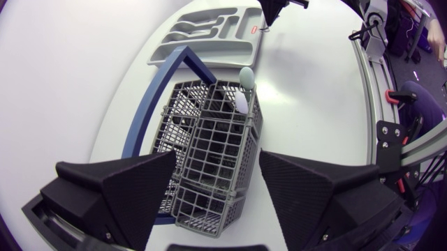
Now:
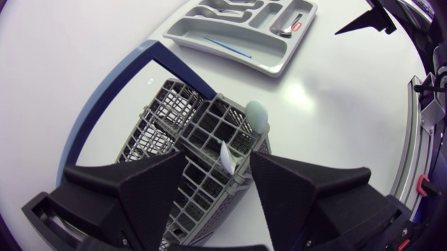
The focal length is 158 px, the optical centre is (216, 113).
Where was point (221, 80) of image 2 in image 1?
hidden
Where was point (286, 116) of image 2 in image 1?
[267, 91]
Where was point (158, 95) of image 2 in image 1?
[172, 95]
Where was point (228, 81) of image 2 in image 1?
hidden
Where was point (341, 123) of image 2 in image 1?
[308, 83]
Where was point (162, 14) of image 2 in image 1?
[136, 48]
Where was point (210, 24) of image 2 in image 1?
[187, 45]
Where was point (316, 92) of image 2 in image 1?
[283, 69]
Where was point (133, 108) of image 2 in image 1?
hidden
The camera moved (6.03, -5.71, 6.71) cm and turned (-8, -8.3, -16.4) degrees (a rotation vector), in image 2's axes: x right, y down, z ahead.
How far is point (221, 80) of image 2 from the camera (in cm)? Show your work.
In image 1: hidden, so can't triangulate
Depth ≈ 32.3 cm
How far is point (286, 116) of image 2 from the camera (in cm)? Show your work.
In image 1: (267, 91)
Lens distortion: small
With the camera's turn undone = (267, 91) rotated by (8, 8.3, 16.4) degrees = (303, 86)
Disparity in y = 86 − 116 = -30 px
Pixels from centre = 86 − 113 = -27 px
Depth = (focal length × move down − pixels from centre × move ahead) / disparity = (158 × (-5.71) − (-27) × 6.71) / (-30) = (-902.18 − (-181.17)) / (-30) = -721.01 / (-30) = 24.0 cm
